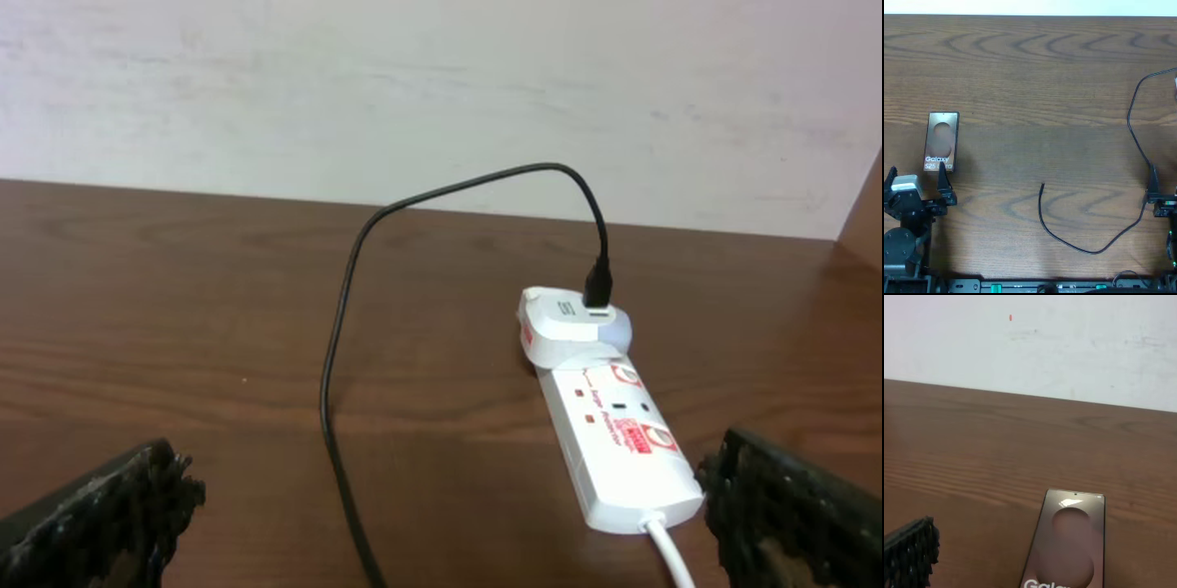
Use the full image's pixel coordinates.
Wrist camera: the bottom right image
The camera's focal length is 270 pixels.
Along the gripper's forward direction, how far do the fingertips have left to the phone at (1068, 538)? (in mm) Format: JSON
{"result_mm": 140}

